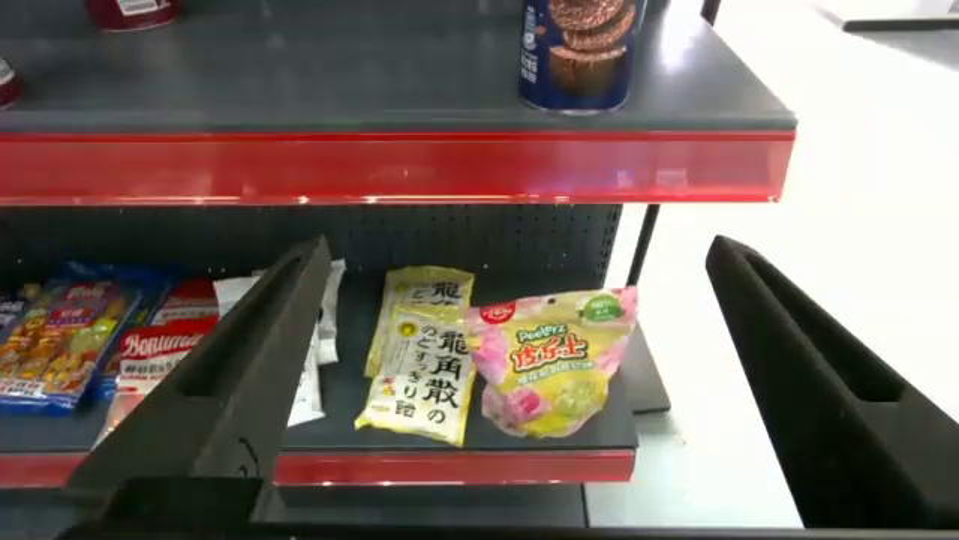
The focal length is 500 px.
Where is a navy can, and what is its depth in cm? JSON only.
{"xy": [582, 54], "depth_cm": 25.5}
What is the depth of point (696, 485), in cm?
116.0
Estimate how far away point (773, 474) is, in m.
1.172
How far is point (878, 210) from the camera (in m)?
1.878
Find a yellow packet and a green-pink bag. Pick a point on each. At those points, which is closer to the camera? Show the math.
Yellow packet: pixel (420, 353), depth ≈ 65.4 cm
Green-pink bag: pixel (558, 360), depth ≈ 53.3 cm
Comparison: 53.3 < 65.4
Closer to the camera: green-pink bag
